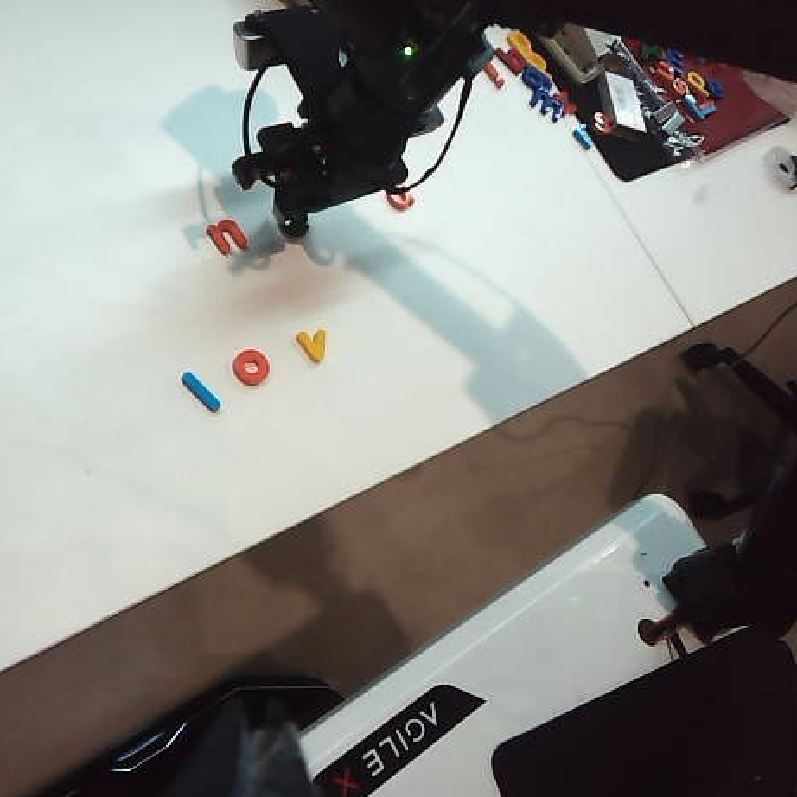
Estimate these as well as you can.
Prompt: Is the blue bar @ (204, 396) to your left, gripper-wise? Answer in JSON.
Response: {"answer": true}

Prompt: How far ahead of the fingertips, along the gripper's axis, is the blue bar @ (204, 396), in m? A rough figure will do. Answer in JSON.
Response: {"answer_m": 0.39}

